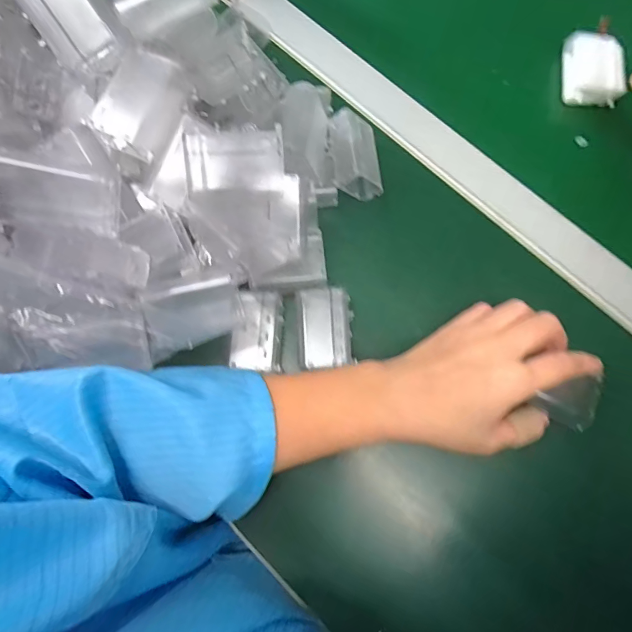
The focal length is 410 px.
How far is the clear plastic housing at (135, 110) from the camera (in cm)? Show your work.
Endpoints: (167, 57), (119, 149)
True span ≈ 6.1 cm
Span in the image = √((167 - 119)² + (149 - 57)²) = 104 px
Distance from the camera = focal length × true span / span in the image = 410 × 6.1 / 104 = 24.0 cm
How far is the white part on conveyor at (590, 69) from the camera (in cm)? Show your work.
Endpoints: (592, 31), (592, 106)
True span ≈ 6.3 cm
Span in the image = 106 - 31 = 75 px
Distance from the camera = focal length × true span / span in the image = 410 × 6.3 / 75 = 34.4 cm
